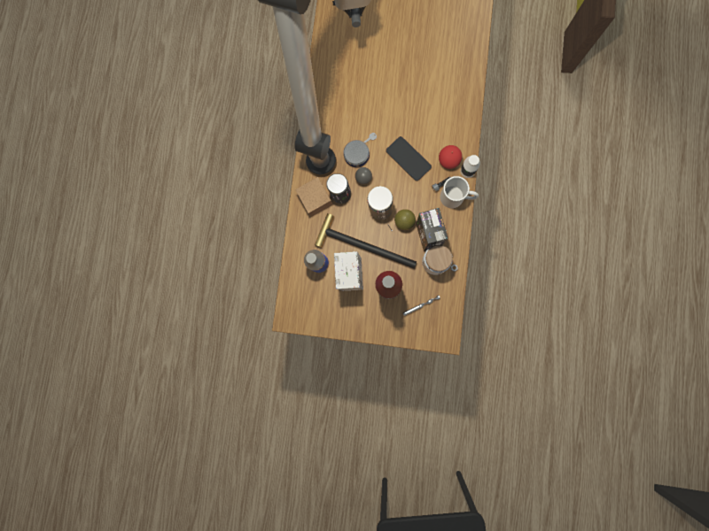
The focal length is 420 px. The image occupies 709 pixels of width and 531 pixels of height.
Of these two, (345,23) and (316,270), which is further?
(345,23)

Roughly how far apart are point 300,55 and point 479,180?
1605 mm

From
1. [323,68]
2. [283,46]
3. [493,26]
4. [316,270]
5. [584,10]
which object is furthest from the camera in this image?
[493,26]

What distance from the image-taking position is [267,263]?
7.632 feet

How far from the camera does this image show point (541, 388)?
213.4cm

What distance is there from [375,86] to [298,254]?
62.5cm

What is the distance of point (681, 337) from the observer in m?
2.099

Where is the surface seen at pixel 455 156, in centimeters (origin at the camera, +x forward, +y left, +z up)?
(128.8, -31.5, 33.9)

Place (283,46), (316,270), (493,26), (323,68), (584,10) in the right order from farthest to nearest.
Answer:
1. (493,26)
2. (584,10)
3. (323,68)
4. (316,270)
5. (283,46)

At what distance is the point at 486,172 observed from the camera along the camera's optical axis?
2.269m

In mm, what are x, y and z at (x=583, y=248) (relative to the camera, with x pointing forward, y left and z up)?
(2184, -1204, 91)

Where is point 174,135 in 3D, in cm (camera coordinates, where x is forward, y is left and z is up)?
(245.3, 106.5, 76.7)

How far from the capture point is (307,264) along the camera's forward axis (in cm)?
124.6

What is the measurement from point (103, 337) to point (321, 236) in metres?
1.750

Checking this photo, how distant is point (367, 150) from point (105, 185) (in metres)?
1.881

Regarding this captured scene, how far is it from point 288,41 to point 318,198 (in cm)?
54.3

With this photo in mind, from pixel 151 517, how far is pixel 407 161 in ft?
7.545

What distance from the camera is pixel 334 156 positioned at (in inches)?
53.38

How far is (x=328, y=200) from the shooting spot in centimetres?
132.0

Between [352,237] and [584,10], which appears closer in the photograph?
[352,237]

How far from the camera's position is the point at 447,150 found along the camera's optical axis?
1.294 meters

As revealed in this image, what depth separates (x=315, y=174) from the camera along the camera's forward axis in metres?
1.373
